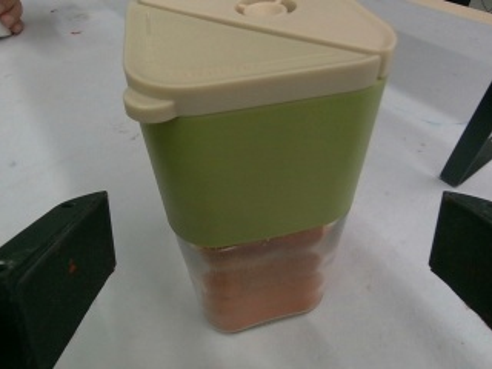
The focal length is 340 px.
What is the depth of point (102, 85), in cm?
30.6
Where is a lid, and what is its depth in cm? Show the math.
Location: (222, 56)
Opposite edges: (125, 61), (388, 61)
Apparent size = 388 - 125 = 263 px
Real size ≈ 5.4 cm
Distance = focal length * real size / apparent size = 340 * 5.4 / 263 = 7.0 cm
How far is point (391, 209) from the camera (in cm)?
19.2
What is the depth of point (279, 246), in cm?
10.7
